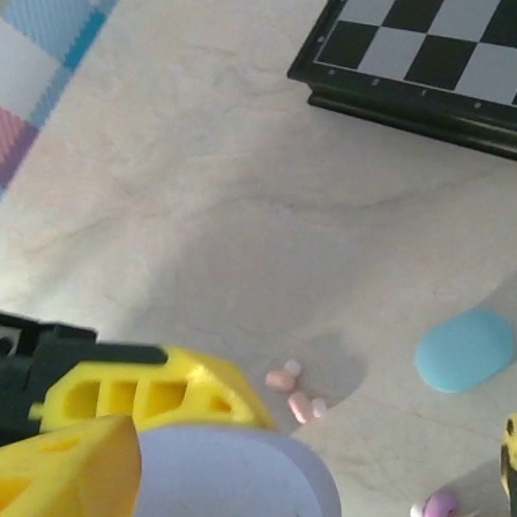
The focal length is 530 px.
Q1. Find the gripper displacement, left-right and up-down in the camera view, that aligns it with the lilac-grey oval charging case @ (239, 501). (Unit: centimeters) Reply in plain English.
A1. Needs 1.7 cm to the left and 2.8 cm down to point at the lilac-grey oval charging case @ (239, 501).

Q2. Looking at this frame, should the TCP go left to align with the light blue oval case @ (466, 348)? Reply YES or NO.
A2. NO.

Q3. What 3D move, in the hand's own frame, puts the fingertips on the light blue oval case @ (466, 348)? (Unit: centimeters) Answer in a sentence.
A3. The TCP reaches the light blue oval case @ (466, 348) after a tool-frame translation of 9.0 cm to the right, 12.3 cm down and 18.6 cm forward.

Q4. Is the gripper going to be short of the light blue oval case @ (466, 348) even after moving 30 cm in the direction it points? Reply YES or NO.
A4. NO.

